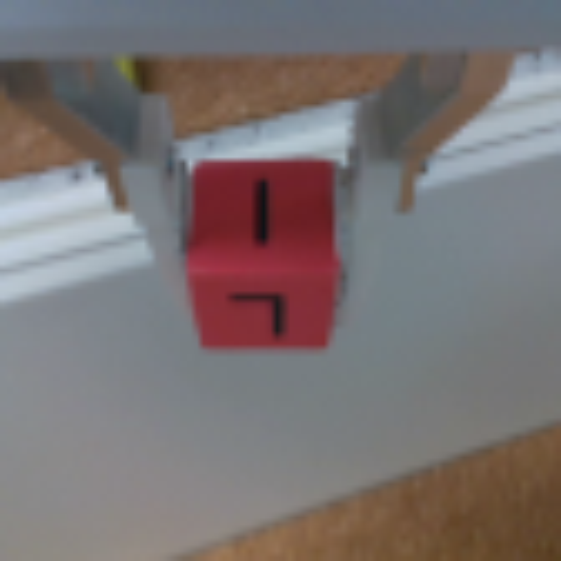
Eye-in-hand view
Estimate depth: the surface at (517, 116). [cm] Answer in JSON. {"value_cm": 26.9}
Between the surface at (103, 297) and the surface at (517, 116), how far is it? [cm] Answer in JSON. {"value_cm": 16.7}
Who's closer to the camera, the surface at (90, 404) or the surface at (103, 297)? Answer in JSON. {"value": "surface at (103, 297)"}
